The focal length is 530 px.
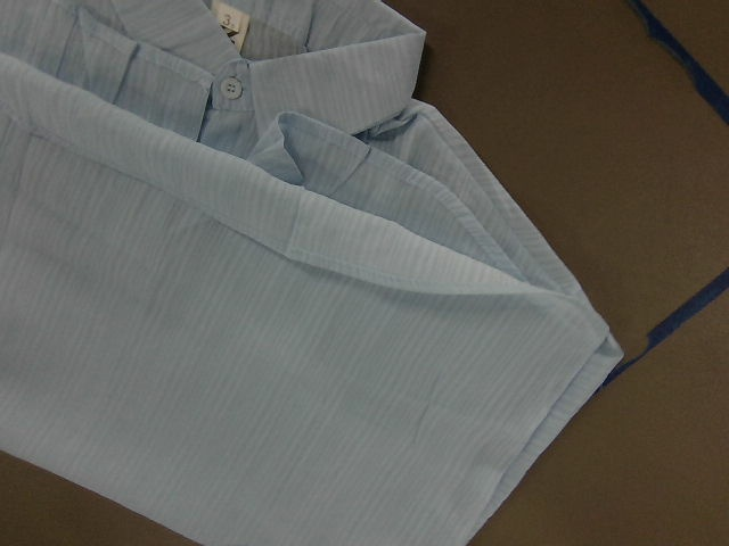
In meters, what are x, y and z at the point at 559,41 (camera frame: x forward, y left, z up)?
(0.302, -0.111, 0.132)

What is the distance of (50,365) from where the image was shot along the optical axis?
37.6cm

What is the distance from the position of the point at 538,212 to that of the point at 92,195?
287 millimetres

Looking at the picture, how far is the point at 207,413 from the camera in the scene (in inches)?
14.52

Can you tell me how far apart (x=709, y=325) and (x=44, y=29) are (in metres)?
0.45

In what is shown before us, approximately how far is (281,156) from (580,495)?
309 mm

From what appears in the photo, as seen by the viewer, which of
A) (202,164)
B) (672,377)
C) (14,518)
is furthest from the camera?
(14,518)

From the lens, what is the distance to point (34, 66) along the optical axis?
330 millimetres

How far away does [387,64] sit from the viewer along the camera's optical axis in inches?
12.28

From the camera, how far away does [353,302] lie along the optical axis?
1.123 feet

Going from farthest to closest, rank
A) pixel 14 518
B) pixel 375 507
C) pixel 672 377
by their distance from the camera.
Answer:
pixel 14 518
pixel 375 507
pixel 672 377

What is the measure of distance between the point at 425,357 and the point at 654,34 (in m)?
0.23

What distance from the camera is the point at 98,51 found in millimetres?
325

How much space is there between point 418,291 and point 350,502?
16.3 centimetres

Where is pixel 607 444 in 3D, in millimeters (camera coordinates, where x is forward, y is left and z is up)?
(357, -164, -118)

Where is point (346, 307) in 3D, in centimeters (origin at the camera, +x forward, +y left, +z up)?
(34.4, 1.2, -2.4)

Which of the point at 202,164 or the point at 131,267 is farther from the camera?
the point at 131,267

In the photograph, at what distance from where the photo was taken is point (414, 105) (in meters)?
0.32

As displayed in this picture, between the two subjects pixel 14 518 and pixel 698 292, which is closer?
pixel 698 292

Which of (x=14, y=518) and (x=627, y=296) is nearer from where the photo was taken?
(x=627, y=296)

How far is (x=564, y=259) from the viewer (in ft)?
1.09

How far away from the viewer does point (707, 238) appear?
12.54 inches
